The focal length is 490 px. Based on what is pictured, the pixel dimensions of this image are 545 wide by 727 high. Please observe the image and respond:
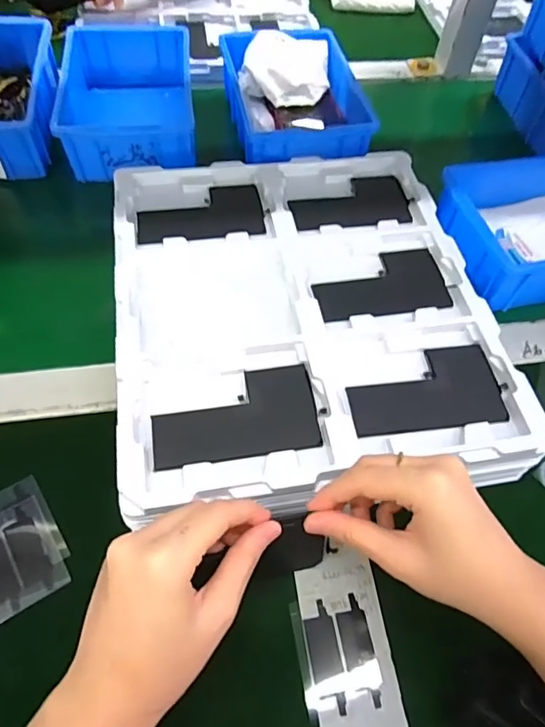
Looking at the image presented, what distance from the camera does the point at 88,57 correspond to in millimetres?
581

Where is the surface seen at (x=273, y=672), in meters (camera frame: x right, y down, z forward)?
(0.000, 0.182, 0.282)

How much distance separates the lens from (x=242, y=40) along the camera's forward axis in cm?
56.7

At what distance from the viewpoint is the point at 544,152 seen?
552mm

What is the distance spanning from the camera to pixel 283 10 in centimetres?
70.8

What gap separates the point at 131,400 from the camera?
1.046ft

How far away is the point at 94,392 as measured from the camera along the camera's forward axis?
374 millimetres

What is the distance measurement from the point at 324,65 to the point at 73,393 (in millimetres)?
457

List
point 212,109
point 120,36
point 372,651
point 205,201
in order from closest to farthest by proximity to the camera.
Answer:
1. point 372,651
2. point 205,201
3. point 120,36
4. point 212,109

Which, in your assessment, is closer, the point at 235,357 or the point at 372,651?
the point at 372,651

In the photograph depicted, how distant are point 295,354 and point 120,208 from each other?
0.650 feet

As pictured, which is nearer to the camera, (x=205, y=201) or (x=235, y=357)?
(x=235, y=357)

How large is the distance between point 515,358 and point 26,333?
0.503 m

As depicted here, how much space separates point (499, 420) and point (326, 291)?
0.154 metres

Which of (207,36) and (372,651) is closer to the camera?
(372,651)

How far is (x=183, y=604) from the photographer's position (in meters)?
0.221

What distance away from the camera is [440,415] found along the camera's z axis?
0.331 metres

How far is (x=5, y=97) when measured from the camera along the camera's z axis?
57.1cm

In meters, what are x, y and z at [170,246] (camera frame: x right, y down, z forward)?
(-0.082, -0.093, 0.405)

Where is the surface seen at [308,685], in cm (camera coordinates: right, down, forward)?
(2.1, 18.8, 27.9)

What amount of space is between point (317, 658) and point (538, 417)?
20.8 centimetres

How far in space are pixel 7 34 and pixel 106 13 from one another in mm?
169

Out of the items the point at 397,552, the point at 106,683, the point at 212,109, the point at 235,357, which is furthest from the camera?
the point at 212,109
